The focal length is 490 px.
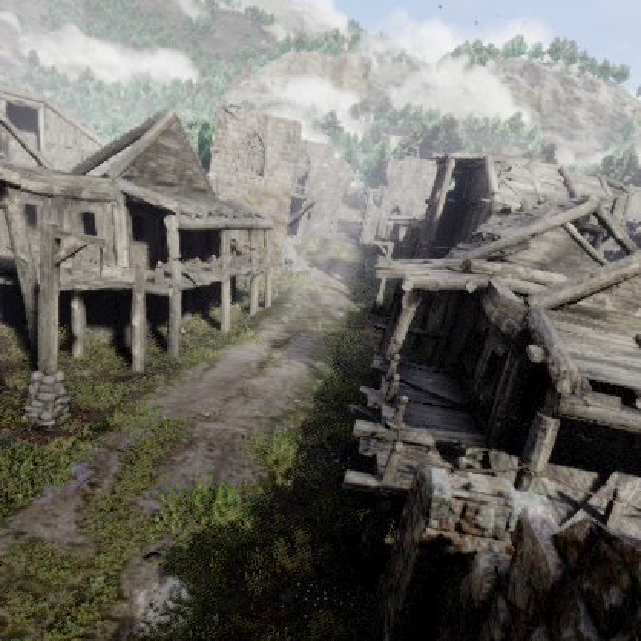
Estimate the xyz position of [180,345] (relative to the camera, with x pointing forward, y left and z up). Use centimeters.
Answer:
(2058, 563, -109)

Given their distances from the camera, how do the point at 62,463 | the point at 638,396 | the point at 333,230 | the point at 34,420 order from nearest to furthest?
the point at 638,396
the point at 62,463
the point at 34,420
the point at 333,230

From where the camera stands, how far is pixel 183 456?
38.2 feet

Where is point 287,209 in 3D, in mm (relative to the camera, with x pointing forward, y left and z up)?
(38289, 2318, 8309)

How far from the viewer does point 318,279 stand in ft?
131

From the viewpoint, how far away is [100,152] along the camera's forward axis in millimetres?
21421

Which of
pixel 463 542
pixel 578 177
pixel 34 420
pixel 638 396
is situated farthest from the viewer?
pixel 578 177

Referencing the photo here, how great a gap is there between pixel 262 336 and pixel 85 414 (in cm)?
1051

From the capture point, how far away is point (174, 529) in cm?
889

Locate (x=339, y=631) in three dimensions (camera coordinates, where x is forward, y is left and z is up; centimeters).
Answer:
(741, -32, -492)

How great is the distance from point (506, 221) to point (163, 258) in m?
14.9

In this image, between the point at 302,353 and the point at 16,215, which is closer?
the point at 16,215

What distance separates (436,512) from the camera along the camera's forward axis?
5.24 meters

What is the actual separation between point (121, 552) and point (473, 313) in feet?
35.7

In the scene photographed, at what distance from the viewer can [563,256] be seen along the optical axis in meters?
22.8

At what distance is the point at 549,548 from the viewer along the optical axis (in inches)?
128

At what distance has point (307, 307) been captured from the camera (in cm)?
3097

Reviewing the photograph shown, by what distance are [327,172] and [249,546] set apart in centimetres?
5600

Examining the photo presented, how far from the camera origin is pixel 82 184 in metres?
18.8

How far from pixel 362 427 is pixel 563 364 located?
4.41 meters

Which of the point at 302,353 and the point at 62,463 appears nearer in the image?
the point at 62,463

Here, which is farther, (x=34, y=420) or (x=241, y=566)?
(x=34, y=420)

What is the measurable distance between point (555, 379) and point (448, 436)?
3238mm
